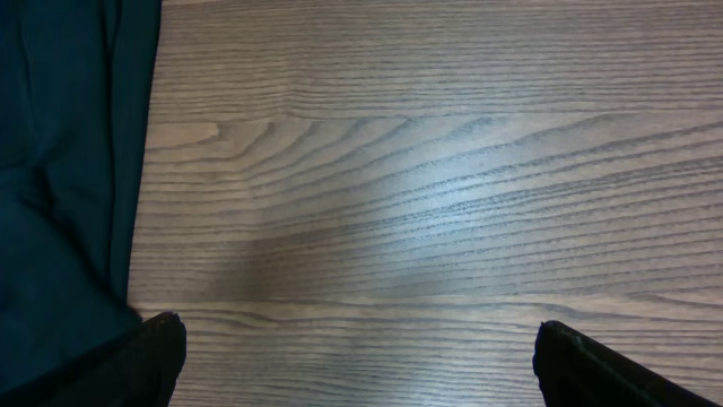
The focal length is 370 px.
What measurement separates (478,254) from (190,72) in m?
0.235

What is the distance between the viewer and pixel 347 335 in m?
0.243

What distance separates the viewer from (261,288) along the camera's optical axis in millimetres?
246

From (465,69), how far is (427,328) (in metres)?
0.176

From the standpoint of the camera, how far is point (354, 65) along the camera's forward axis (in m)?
0.253

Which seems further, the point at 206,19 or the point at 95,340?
the point at 206,19

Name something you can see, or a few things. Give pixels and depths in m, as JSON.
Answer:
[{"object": "black garment", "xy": [57, 170], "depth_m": 0.240}]

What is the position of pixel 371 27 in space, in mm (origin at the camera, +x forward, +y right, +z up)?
(255, 6, 123)

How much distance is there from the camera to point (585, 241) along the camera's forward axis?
24.1 cm

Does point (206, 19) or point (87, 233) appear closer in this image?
point (87, 233)

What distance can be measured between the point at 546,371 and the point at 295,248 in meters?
0.182

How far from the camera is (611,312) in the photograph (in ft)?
0.780

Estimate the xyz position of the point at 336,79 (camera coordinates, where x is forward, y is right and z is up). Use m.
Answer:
(0.253, -0.018, 0.086)

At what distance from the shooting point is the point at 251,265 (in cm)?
24.7

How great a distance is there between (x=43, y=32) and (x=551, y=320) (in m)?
0.394

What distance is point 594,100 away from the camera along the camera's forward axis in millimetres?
246

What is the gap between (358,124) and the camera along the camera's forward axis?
0.823 ft
